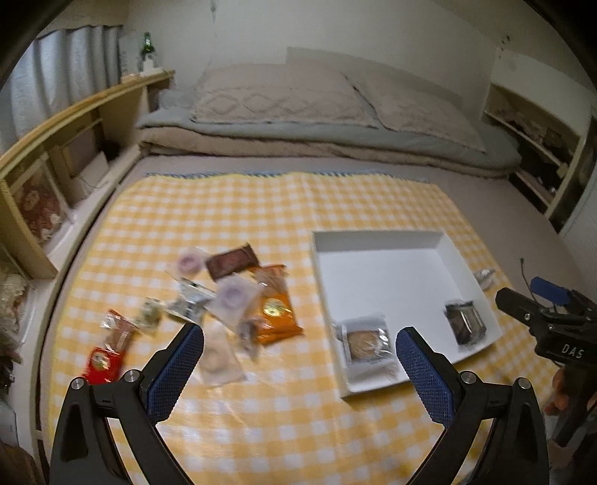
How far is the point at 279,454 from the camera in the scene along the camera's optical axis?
0.694ft

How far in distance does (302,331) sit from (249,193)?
0.348 metres

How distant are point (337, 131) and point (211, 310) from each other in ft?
2.745

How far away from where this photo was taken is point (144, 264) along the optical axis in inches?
15.03

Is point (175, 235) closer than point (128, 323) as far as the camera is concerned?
No

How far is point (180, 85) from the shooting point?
3.053ft

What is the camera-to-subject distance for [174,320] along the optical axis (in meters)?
0.324

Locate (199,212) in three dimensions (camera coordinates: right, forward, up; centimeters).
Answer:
(-21.8, 48.2, 10.0)

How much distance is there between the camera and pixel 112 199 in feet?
1.856

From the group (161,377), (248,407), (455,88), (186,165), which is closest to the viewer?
(161,377)

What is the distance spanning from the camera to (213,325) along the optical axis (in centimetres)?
32.5

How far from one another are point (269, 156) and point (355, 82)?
74.3 centimetres

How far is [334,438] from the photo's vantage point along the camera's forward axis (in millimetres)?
225

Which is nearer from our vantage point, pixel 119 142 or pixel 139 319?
pixel 139 319

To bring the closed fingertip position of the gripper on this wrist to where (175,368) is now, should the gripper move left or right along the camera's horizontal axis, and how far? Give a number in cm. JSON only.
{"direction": "left", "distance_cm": 4.7}

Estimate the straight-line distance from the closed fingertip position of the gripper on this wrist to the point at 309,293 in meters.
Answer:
0.244

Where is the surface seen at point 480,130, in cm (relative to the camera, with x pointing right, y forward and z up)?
(124.9, 111.7, 88.4)

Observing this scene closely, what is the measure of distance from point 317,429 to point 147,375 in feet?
0.811

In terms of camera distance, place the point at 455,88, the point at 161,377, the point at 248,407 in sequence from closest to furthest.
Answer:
the point at 161,377, the point at 248,407, the point at 455,88

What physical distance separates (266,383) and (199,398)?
0.092 m

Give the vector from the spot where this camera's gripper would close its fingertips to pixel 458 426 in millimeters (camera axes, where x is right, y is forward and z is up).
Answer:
(46, -86, -13)

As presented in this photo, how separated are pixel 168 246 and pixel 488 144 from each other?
1.752 m

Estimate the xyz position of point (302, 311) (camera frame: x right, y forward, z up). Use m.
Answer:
(0.004, 0.350, -0.078)

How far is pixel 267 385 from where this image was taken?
27.3 centimetres

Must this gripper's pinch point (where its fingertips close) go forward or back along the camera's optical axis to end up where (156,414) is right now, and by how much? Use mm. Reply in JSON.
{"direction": "back", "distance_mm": 74}

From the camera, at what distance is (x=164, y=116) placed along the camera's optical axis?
70.2 cm

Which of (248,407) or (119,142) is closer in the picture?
(248,407)
